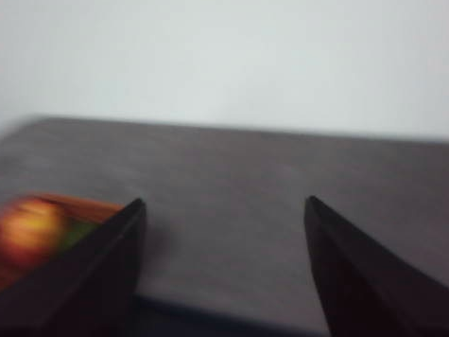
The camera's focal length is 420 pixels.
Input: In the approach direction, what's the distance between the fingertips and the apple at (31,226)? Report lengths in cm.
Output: 29.7
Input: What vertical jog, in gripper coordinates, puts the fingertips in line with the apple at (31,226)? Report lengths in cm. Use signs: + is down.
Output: 22.5
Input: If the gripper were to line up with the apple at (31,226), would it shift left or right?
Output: left
